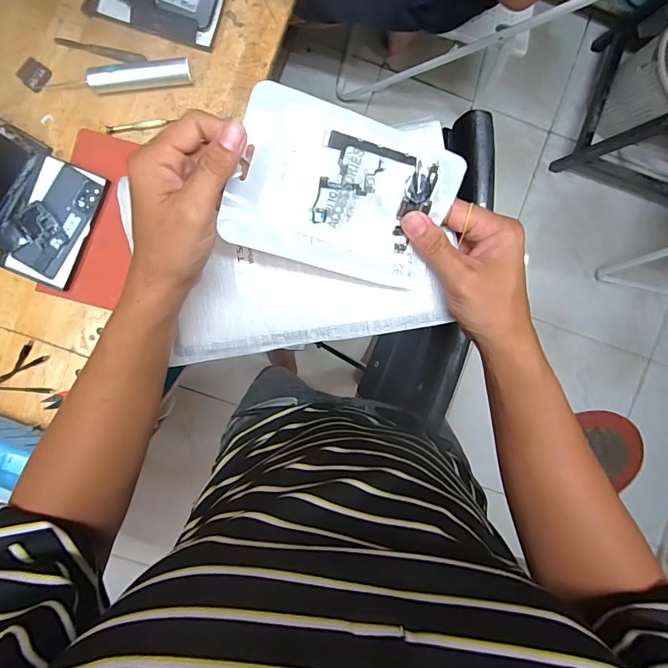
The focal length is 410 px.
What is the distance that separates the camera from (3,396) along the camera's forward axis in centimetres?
59.0

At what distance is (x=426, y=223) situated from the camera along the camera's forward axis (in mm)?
296

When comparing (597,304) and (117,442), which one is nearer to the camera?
(117,442)

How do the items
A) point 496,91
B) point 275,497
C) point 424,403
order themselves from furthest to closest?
point 496,91, point 424,403, point 275,497

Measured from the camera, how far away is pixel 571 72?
1239 millimetres

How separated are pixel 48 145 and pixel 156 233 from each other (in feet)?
1.58

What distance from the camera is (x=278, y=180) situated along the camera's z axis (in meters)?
0.26

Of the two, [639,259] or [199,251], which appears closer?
[199,251]

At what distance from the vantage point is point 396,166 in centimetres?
28.2

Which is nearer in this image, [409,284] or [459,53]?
[409,284]

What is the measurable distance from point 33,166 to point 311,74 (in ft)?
3.16

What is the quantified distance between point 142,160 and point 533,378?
0.30 metres

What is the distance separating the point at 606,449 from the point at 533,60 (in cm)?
124.6

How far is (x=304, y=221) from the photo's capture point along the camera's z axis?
0.923 ft

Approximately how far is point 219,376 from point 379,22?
1013 mm

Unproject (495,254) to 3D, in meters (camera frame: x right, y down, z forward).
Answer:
(0.113, -0.058, 0.292)

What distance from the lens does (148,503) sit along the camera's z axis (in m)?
1.28

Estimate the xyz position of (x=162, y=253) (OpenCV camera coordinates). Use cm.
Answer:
(-10.6, -5.0, 24.2)

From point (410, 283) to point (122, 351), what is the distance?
212 millimetres

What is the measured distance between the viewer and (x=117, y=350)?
0.27m

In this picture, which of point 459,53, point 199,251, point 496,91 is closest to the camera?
point 199,251

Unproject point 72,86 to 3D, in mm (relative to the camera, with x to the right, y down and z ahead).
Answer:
(-380, -358, 534)

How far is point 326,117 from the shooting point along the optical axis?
25.7 cm
